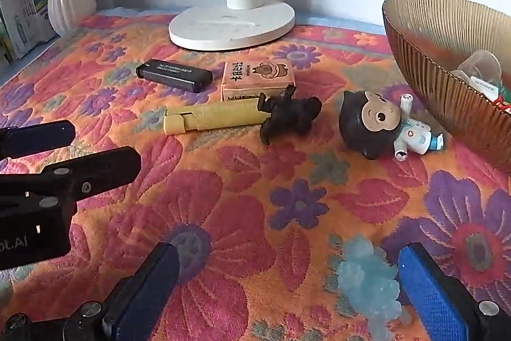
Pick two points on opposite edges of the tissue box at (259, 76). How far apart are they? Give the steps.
Actual size ≈ 5.5 cm
Opposite edges: (222, 80), (293, 74)
Size in the image = √((293 − 222)² + (80 − 74)²) = 71 px
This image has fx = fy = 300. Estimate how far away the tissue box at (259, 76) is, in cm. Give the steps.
Depth = focal length × actual size / size in the image = 300 × 5.5 / 71 = 23.2 cm
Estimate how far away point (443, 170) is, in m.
0.179
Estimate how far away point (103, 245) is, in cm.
13.9
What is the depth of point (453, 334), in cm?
6.3
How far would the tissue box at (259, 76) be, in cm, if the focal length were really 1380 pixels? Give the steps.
Depth = focal length × actual size / size in the image = 1380 × 5.5 / 71 = 106.9 cm
